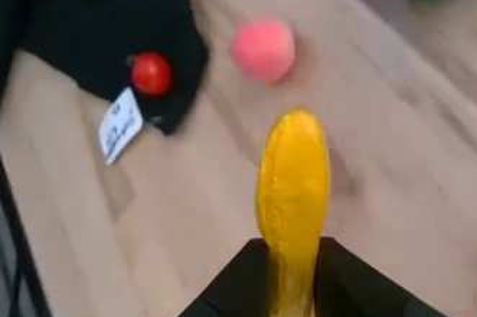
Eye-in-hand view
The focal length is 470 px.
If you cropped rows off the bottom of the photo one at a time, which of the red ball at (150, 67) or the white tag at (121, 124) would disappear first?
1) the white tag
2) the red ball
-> 1
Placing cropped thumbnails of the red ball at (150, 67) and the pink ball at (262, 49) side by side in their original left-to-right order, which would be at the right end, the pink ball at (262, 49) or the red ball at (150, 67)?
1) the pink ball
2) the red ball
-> 1
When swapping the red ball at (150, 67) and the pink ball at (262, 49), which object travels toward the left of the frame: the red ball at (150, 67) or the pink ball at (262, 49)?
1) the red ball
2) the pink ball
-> 2
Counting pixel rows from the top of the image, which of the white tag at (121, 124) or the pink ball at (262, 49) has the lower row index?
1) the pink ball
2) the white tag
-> 1
